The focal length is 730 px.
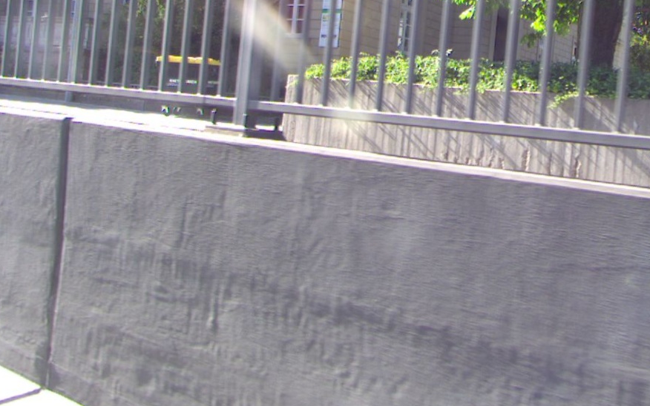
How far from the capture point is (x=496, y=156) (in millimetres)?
8286

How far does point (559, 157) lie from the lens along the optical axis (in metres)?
7.69

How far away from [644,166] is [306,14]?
5.51 metres

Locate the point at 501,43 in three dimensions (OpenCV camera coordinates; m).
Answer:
(6.55, -5.68, 26.16)

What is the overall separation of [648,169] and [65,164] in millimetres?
5870

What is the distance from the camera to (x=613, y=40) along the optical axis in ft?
34.0

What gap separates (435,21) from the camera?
76.4 feet

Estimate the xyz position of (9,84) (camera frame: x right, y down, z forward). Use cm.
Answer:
(-165, -62, 415)

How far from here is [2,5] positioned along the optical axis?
4.29 meters

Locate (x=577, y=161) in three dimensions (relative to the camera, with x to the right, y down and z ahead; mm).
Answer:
(2761, -413, 7688)

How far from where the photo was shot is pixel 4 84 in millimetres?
4189

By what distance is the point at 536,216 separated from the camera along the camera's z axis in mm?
6119

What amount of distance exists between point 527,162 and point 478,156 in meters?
0.67

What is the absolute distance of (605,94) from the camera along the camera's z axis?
25.2 ft

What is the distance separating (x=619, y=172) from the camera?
7.40m
